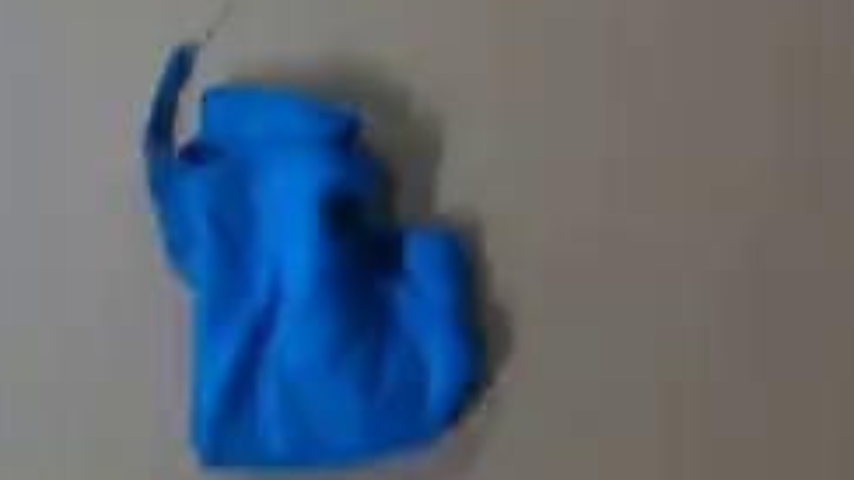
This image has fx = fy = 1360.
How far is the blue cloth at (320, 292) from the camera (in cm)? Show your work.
Real span ≈ 14.3 cm
Opposite edges: (286, 92), (351, 465)
Apparent span = √((351 − 286)² + (465 − 92)²) = 379 px
Depth = focal length × real span / apparent span = 1360 × 14.3 / 379 = 51.3 cm
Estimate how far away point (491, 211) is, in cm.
52.6
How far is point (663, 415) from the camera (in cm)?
55.3
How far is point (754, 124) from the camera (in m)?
0.527
